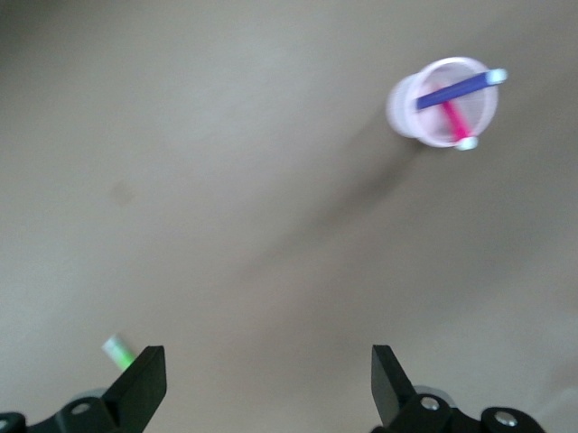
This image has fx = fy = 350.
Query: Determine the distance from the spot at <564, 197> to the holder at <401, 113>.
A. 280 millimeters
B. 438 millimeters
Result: A
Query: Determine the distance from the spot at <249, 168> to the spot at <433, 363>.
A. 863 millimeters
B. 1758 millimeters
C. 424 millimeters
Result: C
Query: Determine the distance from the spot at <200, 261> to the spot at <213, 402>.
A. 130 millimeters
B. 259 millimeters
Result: B
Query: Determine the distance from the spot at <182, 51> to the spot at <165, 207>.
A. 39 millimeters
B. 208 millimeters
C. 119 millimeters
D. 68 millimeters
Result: B
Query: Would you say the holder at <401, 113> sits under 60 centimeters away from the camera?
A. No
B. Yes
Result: B
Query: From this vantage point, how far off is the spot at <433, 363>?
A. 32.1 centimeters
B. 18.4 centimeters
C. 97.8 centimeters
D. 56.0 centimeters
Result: D
